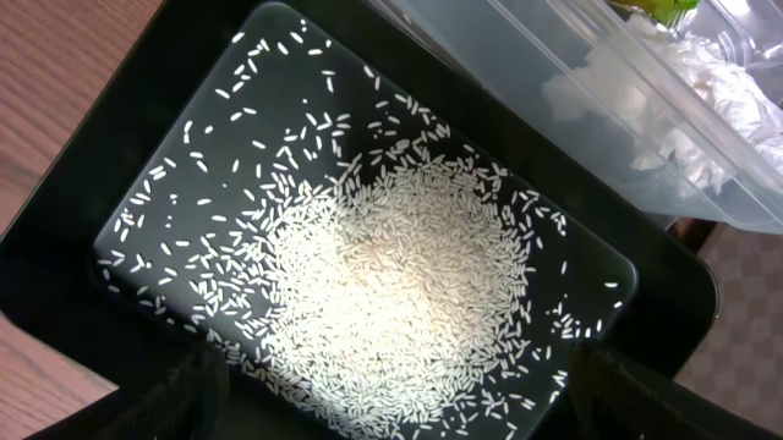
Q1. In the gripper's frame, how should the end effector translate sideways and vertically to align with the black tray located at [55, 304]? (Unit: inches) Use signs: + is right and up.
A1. [-5.8, -1.4]

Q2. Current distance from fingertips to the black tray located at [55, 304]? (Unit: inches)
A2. 6.6

